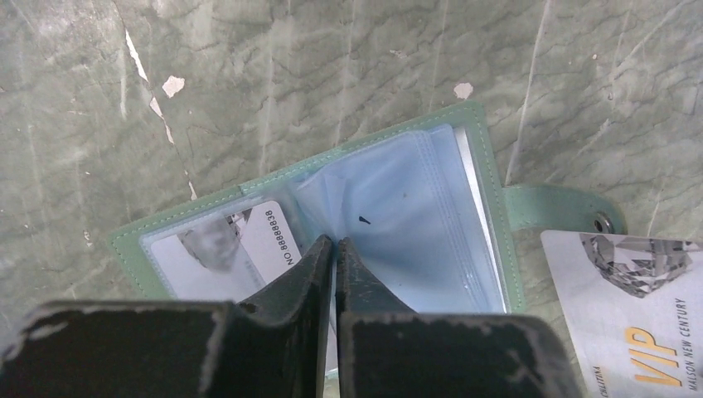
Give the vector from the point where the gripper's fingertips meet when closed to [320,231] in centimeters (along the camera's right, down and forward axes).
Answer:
(-0.6, -0.5, 0.0)

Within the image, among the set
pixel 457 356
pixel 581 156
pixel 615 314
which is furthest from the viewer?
pixel 581 156

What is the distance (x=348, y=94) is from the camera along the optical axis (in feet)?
0.46

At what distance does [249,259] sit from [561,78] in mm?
148

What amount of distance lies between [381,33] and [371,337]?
0.13 meters

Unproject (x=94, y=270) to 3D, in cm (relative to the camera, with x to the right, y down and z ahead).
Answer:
(-11.0, 3.0, 15.3)

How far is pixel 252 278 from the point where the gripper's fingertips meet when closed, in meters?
0.04

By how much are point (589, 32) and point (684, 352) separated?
117mm

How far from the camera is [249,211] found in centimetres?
14.6

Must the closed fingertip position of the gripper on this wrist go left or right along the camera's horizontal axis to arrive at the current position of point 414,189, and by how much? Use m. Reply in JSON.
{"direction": "right", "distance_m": 0.032}

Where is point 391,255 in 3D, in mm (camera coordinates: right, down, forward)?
(18, 23, 153)

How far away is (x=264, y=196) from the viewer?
148 mm

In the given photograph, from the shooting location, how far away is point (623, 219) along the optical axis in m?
0.17

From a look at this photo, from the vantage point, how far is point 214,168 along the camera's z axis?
0.14m

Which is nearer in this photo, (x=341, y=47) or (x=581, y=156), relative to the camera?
(x=341, y=47)

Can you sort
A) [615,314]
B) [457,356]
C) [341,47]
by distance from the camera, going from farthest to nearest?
[341,47] → [615,314] → [457,356]

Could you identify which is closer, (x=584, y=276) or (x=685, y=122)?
(x=584, y=276)

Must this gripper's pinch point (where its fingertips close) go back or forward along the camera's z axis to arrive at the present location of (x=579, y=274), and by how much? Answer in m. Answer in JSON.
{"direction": "back", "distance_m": 0.033}

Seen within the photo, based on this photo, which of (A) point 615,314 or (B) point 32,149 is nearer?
(A) point 615,314

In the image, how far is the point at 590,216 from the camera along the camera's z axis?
164 mm

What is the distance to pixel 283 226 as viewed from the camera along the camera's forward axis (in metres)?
0.15

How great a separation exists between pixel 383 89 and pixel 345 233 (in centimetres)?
6.0

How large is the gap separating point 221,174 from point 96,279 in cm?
7.4

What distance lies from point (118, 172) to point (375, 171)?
0.338 feet

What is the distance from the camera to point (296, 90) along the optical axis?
0.454 ft

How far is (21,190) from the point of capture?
0.14 meters

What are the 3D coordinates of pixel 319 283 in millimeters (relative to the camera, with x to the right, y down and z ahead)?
(-8, 22, 96)
